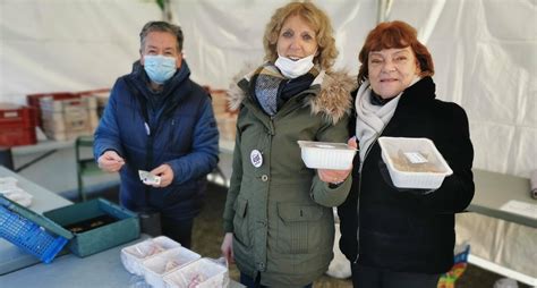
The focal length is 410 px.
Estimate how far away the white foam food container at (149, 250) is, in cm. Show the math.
Edge pixels: (126, 270), (170, 238)
True size: about 20.2 cm
Size in the image = sqrt((170 - 126)^2 + (270 - 238)^2) = 54 px
Distance = focal length * true size / size in the image = 410 * 20.2 / 54 = 153.4 cm
